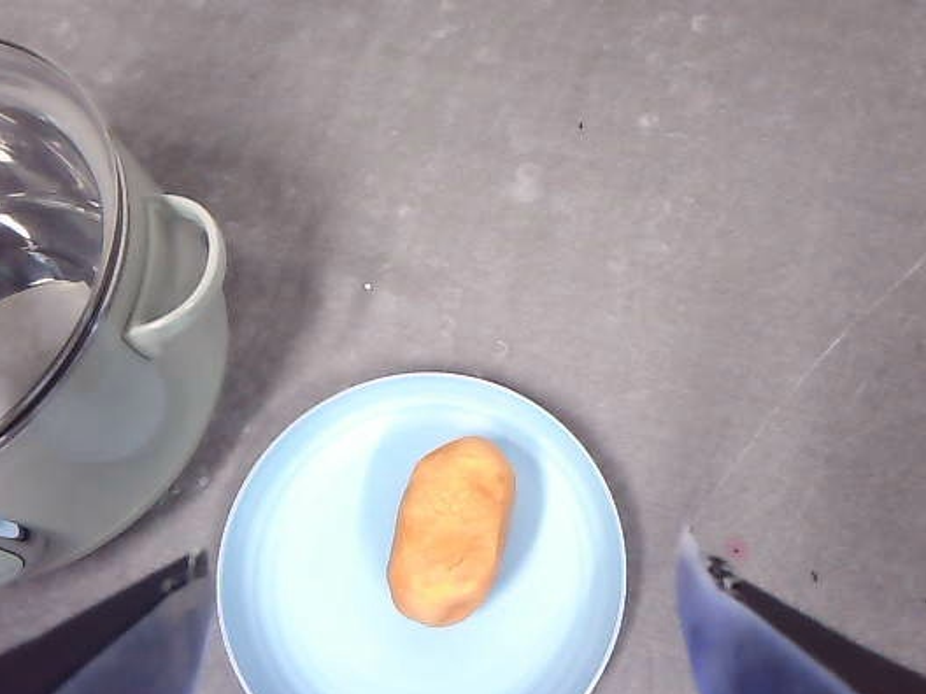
If you measured the potato with a tape, what would you get along its longest side? Report lengths in mm.
The estimate for the length of the potato is 90 millimeters.
will need to grip the potato, how wide is it
Report lengths in mm.
To fit around the potato, the fingers should spread 50 millimeters.
